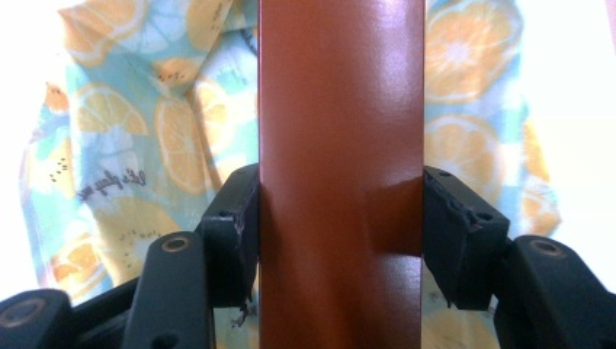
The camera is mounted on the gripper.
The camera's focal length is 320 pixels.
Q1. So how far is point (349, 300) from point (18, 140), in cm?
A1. About 19.3 cm

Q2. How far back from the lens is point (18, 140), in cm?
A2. About 16.9 cm

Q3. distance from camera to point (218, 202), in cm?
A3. About 7.6 cm

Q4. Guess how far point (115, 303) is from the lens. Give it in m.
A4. About 0.063 m

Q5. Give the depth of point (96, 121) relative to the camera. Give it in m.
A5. About 0.109 m

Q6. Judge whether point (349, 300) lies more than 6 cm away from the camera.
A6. Yes

